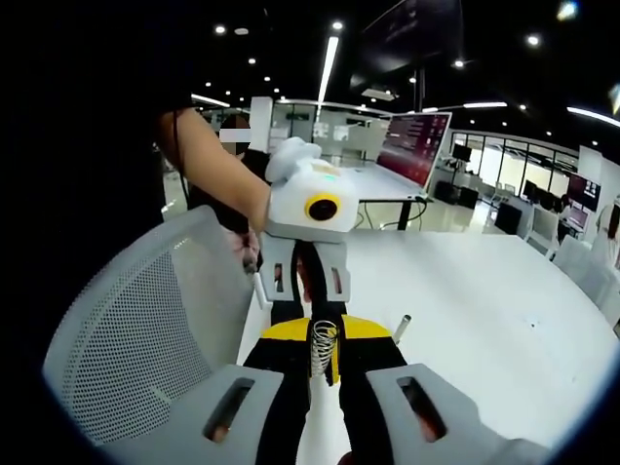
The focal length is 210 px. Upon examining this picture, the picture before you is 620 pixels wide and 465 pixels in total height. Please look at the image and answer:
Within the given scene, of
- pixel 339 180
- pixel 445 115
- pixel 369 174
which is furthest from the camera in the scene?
pixel 369 174

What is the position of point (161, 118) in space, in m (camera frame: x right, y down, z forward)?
(-0.240, -0.179, 0.228)

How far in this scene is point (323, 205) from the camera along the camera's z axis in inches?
6.18

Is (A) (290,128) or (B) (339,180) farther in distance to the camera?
(A) (290,128)

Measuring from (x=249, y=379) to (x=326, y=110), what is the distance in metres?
6.09

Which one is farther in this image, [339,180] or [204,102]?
[204,102]

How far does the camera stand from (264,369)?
6.2 centimetres

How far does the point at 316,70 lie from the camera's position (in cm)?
368.3

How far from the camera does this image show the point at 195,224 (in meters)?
0.26

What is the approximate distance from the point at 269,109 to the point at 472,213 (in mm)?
5992

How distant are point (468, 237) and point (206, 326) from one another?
2.852 ft

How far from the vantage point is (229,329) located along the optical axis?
0.27m

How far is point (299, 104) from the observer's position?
16.584 ft

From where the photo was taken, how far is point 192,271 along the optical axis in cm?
24.0

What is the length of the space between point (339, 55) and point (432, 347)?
4355 mm

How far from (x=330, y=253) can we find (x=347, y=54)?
166.36 inches

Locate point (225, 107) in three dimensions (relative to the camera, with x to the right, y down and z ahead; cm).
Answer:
(-252.7, -364.7, 492.8)

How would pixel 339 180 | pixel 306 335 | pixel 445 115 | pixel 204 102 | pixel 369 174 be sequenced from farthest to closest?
pixel 204 102
pixel 369 174
pixel 445 115
pixel 339 180
pixel 306 335

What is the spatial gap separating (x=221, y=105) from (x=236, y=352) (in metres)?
6.59

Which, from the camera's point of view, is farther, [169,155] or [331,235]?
[169,155]

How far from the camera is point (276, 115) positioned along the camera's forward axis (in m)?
5.23

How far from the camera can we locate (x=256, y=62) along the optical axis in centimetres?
328.8

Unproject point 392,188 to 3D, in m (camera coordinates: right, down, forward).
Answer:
(0.226, -0.120, 0.528)
